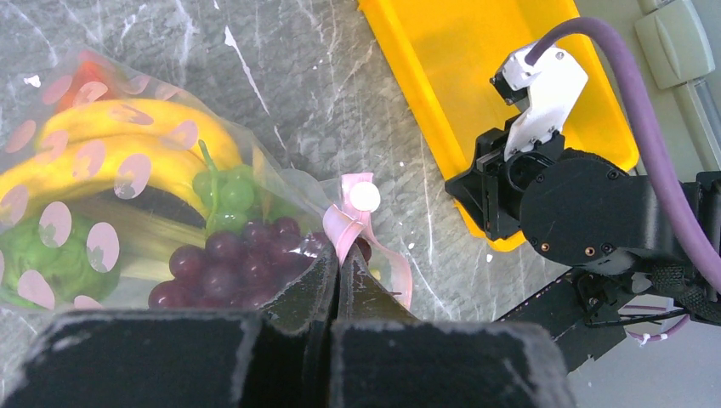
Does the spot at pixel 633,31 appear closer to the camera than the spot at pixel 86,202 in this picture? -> no
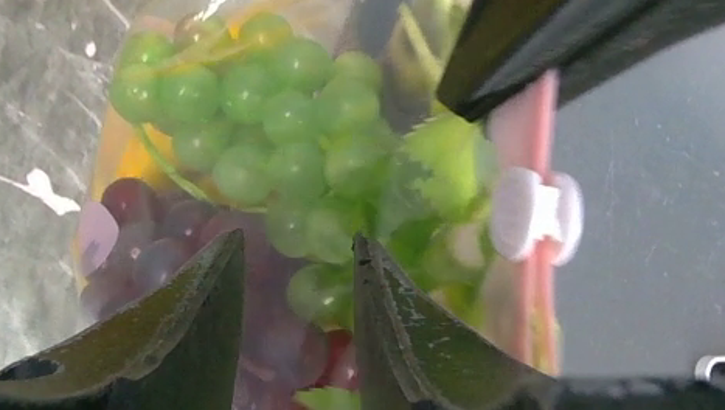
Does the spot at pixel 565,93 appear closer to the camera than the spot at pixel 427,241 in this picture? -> yes
